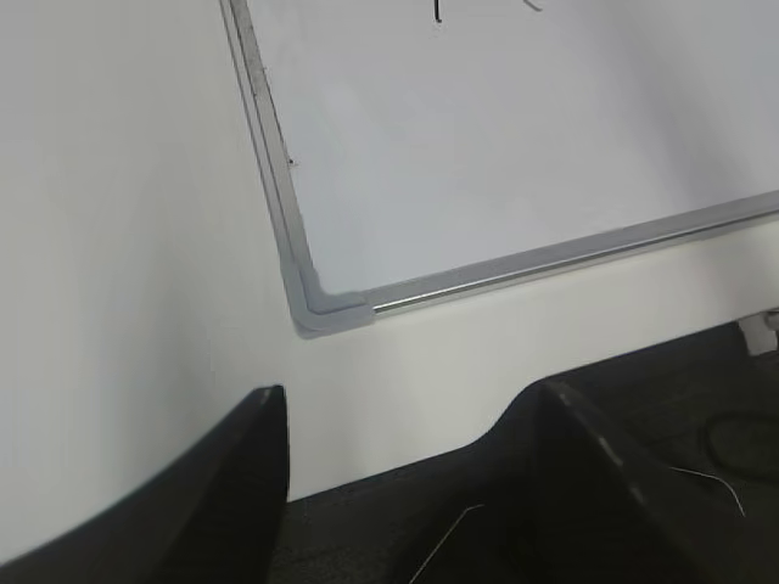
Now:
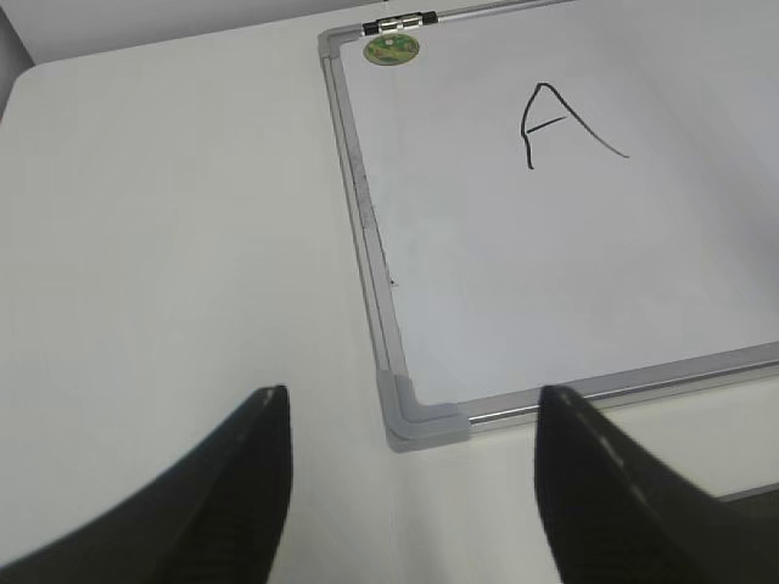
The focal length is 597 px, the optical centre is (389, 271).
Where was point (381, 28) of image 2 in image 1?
out of view
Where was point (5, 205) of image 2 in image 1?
out of view
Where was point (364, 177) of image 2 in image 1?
[251, 28]
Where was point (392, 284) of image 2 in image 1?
[291, 163]
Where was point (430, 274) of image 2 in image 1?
[330, 152]
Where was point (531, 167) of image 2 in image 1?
[438, 21]
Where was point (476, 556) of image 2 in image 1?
[380, 430]
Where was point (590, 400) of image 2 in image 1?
[485, 283]
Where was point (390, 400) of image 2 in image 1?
[295, 292]
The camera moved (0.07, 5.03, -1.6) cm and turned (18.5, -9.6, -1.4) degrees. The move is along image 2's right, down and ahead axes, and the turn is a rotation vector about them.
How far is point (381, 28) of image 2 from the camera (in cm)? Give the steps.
In image 1: out of view, so can't triangulate
Depth ≈ 62.4 cm
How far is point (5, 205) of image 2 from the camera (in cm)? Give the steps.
In image 1: out of view, so can't triangulate
Depth ≈ 51.0 cm
